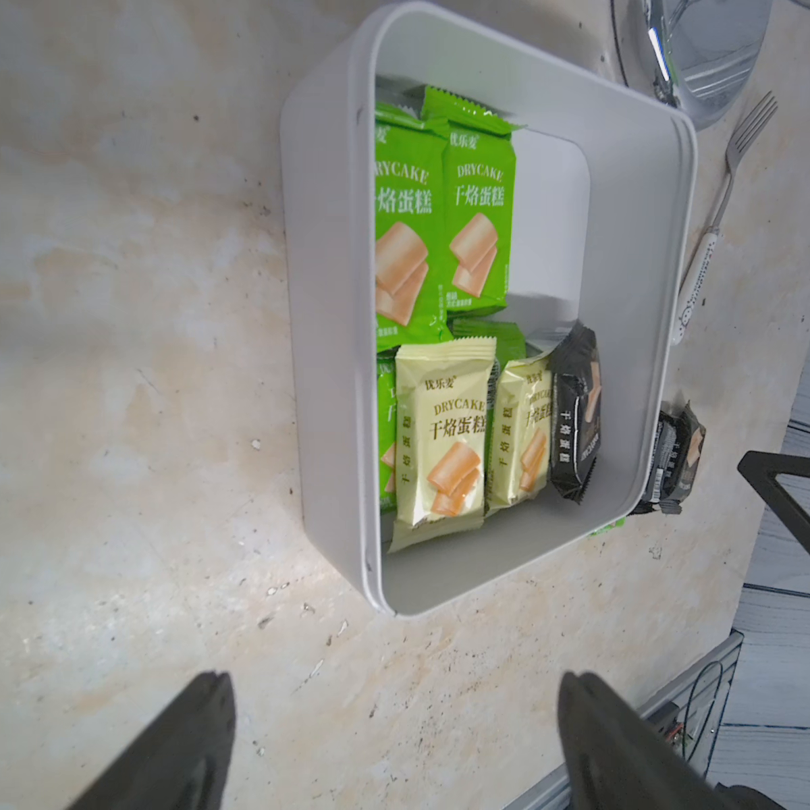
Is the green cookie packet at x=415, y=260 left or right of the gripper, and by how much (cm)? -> Right: 1.3 cm
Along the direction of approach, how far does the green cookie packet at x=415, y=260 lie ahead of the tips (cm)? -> Around 10.4 cm
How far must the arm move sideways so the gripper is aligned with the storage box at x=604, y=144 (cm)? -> Right: 11.0 cm
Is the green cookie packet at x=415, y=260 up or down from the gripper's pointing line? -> Up
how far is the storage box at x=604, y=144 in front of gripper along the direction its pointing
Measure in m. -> Around 0.190 m
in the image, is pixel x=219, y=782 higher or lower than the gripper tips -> Lower
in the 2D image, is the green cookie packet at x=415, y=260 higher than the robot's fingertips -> Yes
